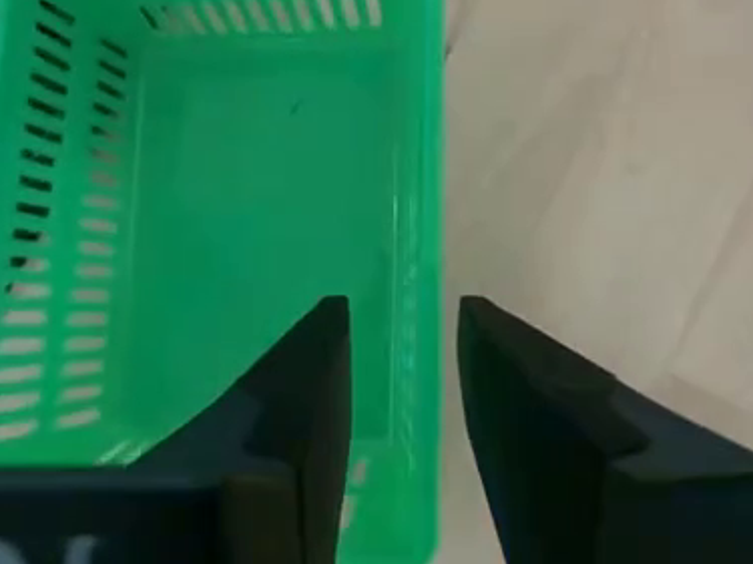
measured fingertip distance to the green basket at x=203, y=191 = 11.8 cm
